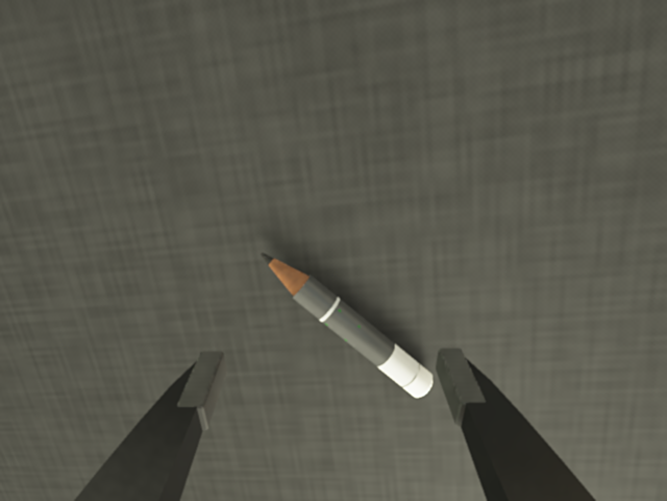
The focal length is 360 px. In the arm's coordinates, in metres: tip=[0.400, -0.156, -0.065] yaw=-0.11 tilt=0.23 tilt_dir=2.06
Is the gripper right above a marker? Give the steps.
Marker: at (353, 328)
Where the gripper would land: (340, 320)
Error right in the picture ≈ 0.005 m
Error up in the picture ≈ -0.003 m
Picture right, in the arm's axes = (cos(yaw), sin(yaw)) = (cos(-0.11), sin(-0.11)) = (0.994, -0.110)
Picture up, in the arm's axes = (-sin(yaw), cos(yaw)) = (0.110, 0.994)
Move = error right * picture right + error up * picture up = 0.005 * (0.994, -0.110) + (-0.003) * (0.110, 0.994) = (0.005, -0.004) m
Goal = tip + move = (0.400, -0.156) + (0.005, -0.004) = (0.405, -0.160) m
Length of the move = sqrt(0.005^2 + (-0.004)^2) = 0.006 m
Lined up (within 0.02 m)? 0.006 < 0.02, so yes
